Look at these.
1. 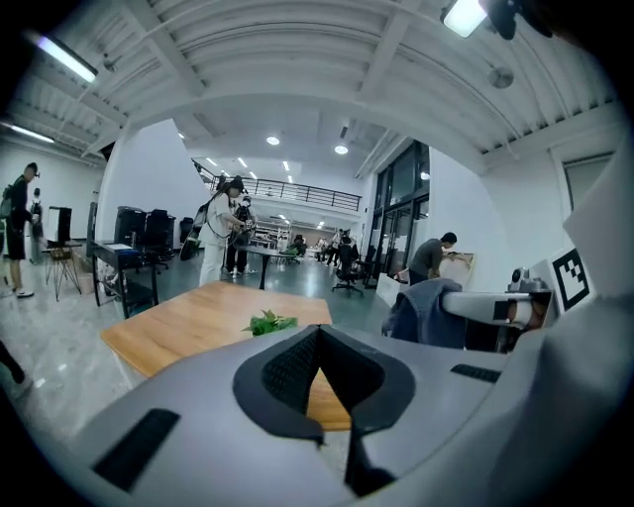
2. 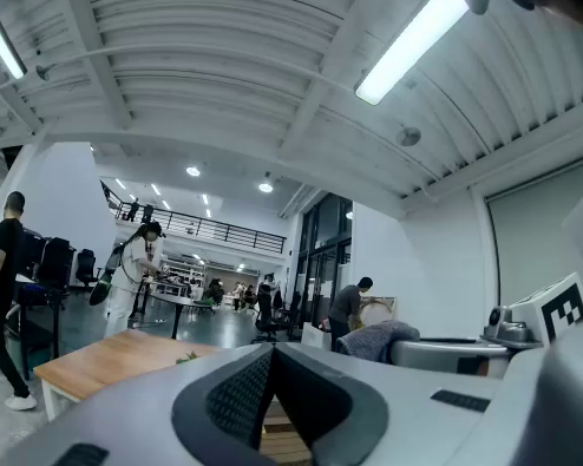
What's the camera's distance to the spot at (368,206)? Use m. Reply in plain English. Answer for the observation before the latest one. Depth: 5.6 m.
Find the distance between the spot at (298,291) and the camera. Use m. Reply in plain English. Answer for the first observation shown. It's roughly 2.8 m from the lens.
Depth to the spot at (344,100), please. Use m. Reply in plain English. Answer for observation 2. Its depth is about 1.4 m.
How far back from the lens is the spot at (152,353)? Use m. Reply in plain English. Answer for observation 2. It's about 0.8 m away.
